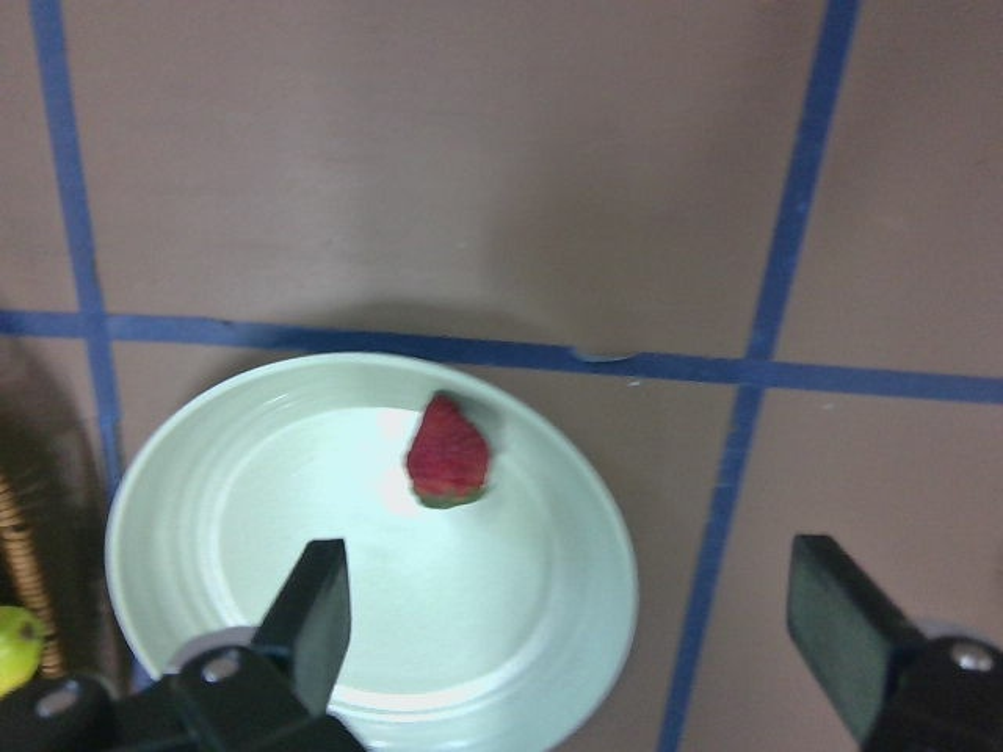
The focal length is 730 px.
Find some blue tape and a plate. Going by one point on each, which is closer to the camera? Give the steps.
Blue tape: at (82, 242), depth ≈ 25.3 cm
Plate: at (496, 603), depth ≈ 29.0 cm
Compare the depths: 25.3 < 29.0
Answer: blue tape
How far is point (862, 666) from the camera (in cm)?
11.2
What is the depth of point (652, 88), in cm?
22.2
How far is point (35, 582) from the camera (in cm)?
26.3
